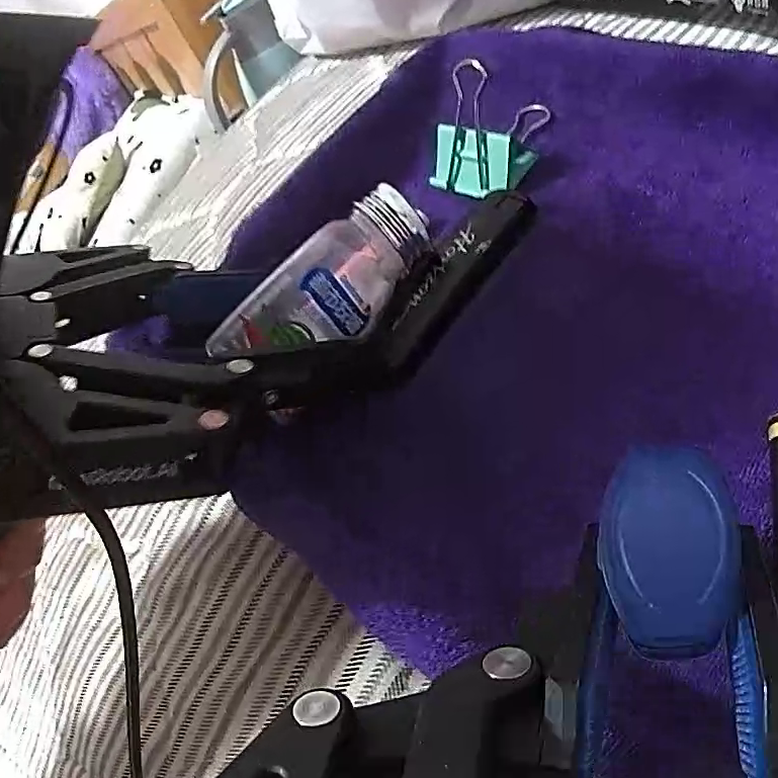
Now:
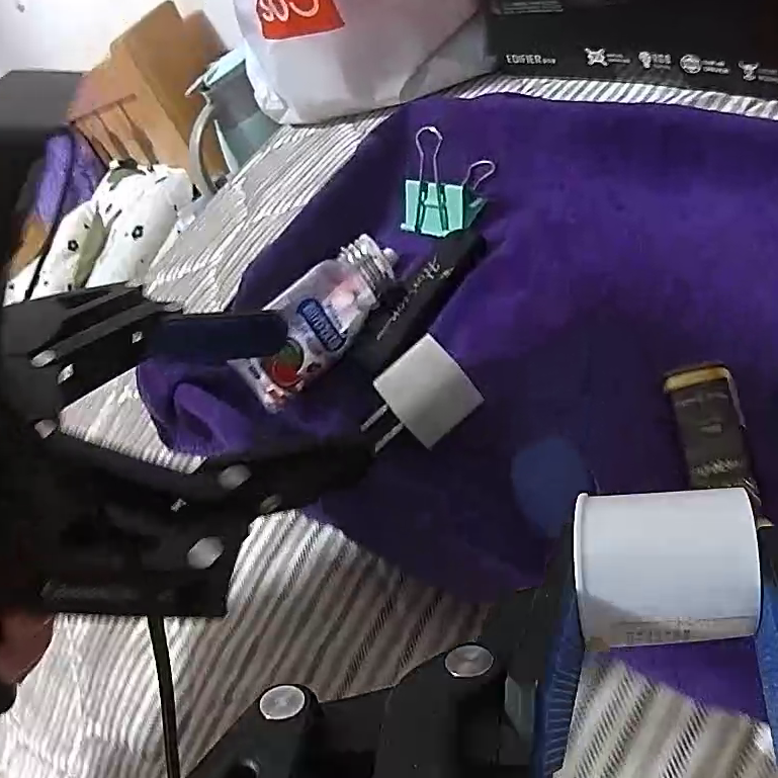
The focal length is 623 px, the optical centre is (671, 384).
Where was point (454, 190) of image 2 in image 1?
[498, 140]
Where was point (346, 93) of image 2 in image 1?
[376, 20]
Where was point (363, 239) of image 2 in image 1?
[384, 190]
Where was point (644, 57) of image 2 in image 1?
out of view
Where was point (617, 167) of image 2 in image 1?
[708, 127]
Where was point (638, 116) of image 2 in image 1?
[735, 69]
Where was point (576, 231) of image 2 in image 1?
[653, 204]
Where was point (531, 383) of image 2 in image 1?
[591, 410]
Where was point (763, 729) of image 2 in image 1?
out of view
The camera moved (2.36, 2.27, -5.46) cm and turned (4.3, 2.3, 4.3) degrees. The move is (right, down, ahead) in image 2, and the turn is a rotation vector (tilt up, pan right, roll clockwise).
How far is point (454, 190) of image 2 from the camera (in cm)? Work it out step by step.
In image 1: (498, 140)
Lens distortion: too large to triangulate
Depth by eye ≈ 27.2 cm
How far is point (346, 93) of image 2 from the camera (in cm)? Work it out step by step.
In image 1: (376, 20)
Lens distortion: too large to triangulate
Depth by eye ≈ 36.1 cm
